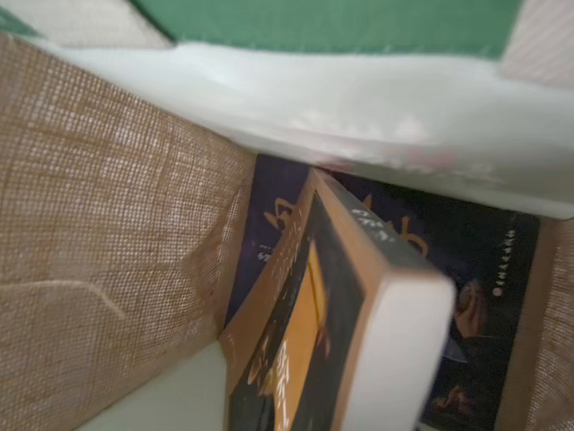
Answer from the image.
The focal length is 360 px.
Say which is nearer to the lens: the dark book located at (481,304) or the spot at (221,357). The dark book located at (481,304).
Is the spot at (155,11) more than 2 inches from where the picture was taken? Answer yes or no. Yes.
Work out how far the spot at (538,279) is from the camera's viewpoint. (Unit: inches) 8 inches.
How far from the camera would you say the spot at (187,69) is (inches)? 4 inches.
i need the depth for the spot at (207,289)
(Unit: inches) 10 inches.
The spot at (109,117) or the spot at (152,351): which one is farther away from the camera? The spot at (152,351).
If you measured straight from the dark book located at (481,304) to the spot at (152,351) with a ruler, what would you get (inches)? 8 inches.
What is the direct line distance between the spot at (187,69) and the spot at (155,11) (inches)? 1 inch.
